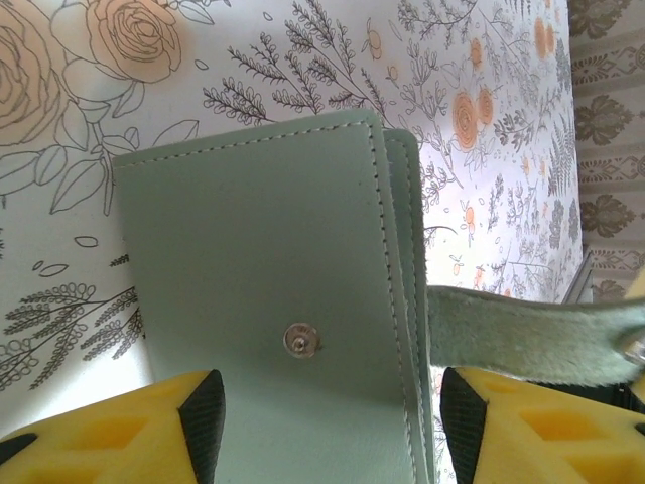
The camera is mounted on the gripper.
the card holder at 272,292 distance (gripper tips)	1.1 inches
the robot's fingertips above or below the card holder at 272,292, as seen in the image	below
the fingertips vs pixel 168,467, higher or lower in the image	higher
